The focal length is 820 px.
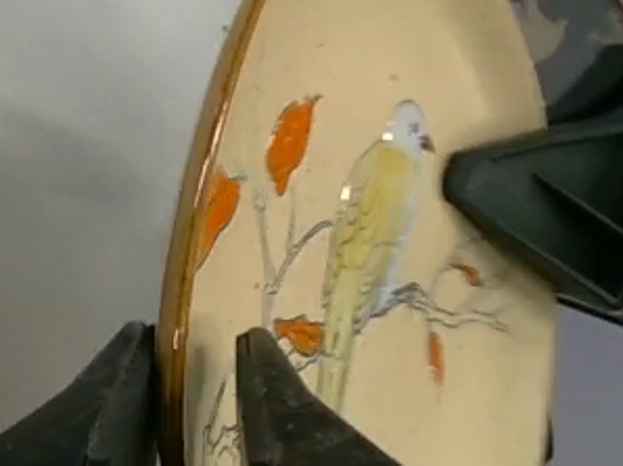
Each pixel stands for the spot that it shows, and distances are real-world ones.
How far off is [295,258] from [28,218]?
0.433ft

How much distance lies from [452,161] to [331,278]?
0.07m

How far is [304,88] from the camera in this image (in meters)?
0.18

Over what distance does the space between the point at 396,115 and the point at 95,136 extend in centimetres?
14.7

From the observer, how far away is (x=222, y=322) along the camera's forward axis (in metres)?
0.16

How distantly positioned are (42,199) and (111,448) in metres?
0.22

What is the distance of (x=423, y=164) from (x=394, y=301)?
0.139ft

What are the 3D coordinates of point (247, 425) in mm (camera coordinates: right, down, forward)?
(-7, 22, 94)

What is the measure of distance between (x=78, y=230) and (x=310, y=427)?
0.755ft

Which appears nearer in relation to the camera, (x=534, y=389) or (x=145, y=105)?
(x=534, y=389)

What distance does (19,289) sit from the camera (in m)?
0.27

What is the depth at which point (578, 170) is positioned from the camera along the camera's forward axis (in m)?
0.28

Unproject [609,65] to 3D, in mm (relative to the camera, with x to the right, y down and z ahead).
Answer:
(114, -64, 326)

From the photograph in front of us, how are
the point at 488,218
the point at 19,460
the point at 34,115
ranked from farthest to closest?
the point at 34,115, the point at 488,218, the point at 19,460

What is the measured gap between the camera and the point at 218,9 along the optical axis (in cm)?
45.5

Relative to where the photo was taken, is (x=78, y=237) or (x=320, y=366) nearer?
(x=320, y=366)

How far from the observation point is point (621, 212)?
0.29 metres

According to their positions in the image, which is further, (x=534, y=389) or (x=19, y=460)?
(x=534, y=389)

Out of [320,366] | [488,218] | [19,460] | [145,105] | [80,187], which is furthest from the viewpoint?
[145,105]

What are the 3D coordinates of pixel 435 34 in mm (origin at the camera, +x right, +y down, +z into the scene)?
(35, -56, 237)

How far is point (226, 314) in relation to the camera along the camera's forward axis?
15.8 cm

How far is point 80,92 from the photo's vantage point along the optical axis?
1.044 ft

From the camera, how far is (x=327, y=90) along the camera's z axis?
195mm
